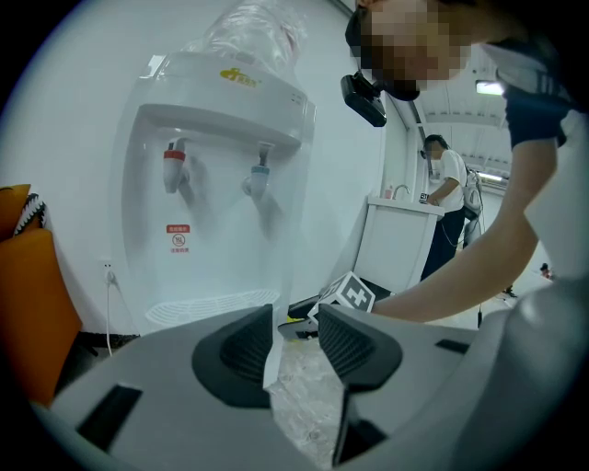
**Please tell me the depth of the dispenser at pixel (213, 185) as seen from the camera. Use centimeters.**
About 18.3 centimeters

**The spot at (192, 284) or the spot at (327, 239): which one is nearer the camera?**
The spot at (192, 284)

**Depth estimate for the spot at (343, 348), please. Use centimeters.**
About 7.2 centimeters

